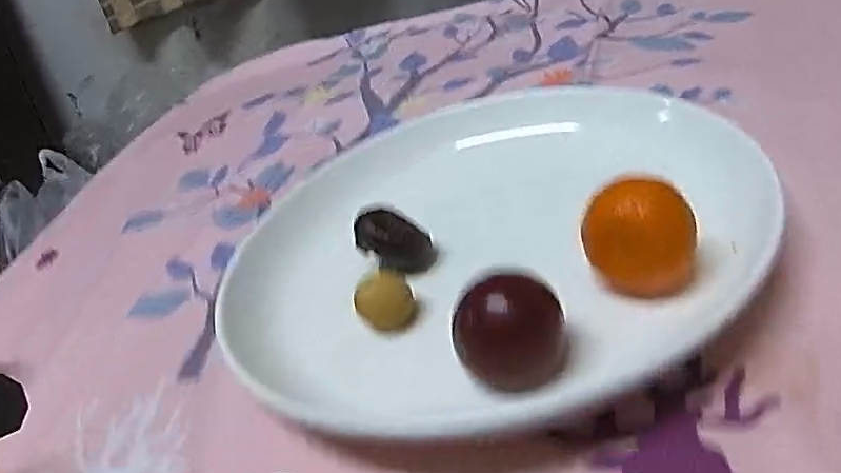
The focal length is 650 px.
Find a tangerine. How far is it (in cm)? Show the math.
Pixel: (642, 224)
Endpoints: (639, 177), (639, 296)
Size in pixels = 296 - 177 = 119 px
Physical size ≈ 4.5 cm
Distance from the camera = focal length · physical size / size in pixels = 650 · 4.5 / 119 = 24.6 cm
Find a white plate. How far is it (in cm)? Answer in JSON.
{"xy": [501, 177], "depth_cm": 34.8}
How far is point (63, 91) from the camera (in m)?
1.389
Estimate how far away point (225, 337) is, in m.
0.259
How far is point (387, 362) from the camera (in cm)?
26.5
